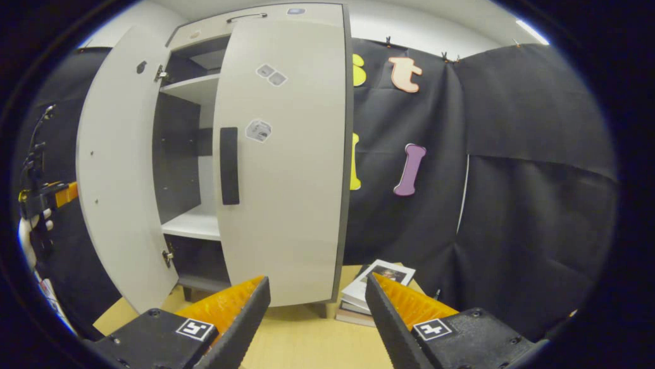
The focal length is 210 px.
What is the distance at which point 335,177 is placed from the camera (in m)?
0.41

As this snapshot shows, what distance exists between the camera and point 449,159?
3.040 ft

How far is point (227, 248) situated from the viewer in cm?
36.8

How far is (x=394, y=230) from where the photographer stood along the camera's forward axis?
40.41 inches

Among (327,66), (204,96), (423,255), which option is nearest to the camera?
(327,66)

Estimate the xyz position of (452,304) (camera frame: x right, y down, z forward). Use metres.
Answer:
(0.789, 0.795, 0.849)

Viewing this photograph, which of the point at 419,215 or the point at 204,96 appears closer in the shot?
the point at 204,96

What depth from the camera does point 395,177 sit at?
0.99 meters

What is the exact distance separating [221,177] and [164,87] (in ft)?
1.50

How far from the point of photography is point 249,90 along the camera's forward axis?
32.3cm

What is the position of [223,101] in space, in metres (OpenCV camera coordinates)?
(-0.189, -0.181, 0.311)

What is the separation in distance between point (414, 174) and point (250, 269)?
89.3 cm

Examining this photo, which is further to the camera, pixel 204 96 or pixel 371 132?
pixel 371 132

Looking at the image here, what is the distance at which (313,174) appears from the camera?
0.39 meters

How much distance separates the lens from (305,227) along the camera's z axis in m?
0.41

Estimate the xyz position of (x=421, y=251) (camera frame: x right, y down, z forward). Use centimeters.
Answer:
(55.4, 42.4, 102.2)

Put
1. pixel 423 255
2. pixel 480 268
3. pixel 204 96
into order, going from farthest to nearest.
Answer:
pixel 423 255
pixel 480 268
pixel 204 96

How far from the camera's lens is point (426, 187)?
974 millimetres

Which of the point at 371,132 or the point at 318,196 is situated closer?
the point at 318,196

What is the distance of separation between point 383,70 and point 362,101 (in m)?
0.27

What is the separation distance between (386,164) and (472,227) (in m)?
0.61

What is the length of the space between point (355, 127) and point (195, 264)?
3.251 ft

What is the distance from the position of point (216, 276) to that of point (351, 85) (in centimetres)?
73.0
